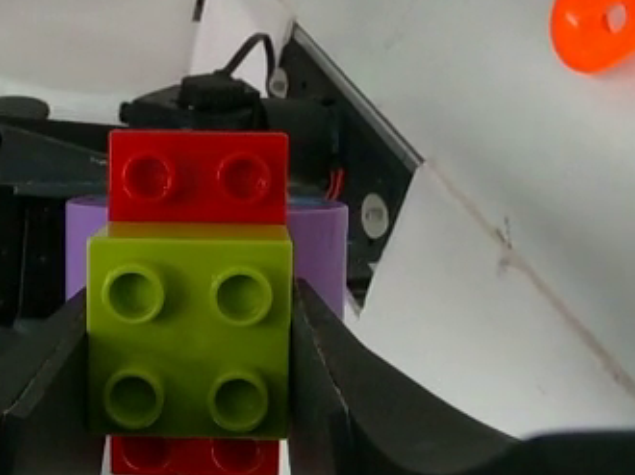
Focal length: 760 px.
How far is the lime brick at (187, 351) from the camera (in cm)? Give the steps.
Actual span ≈ 3.3 cm
Endpoints: (186, 436), (190, 224)
Span in pixels = √((190 − 186)² + (436 − 224)²) = 212 px
Depth = focal length × actual span / span in pixels = 760 × 3.3 / 212 = 11.8 cm
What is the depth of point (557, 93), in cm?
35.7
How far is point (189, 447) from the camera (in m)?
0.129
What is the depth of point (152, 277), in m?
0.114
